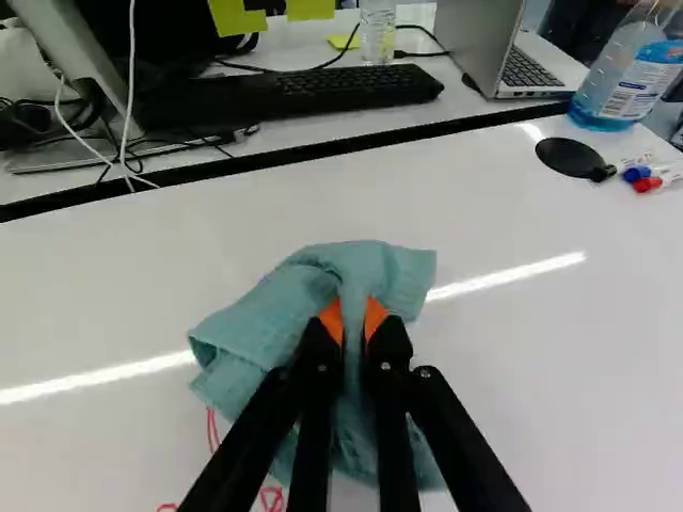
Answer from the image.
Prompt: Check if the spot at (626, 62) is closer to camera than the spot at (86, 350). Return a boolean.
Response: false

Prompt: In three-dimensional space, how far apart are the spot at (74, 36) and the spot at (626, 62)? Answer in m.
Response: about 0.623 m

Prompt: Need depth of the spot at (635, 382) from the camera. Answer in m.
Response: about 0.189 m

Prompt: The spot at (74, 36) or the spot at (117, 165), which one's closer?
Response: the spot at (74, 36)

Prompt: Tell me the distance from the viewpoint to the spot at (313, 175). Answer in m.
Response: about 0.321 m

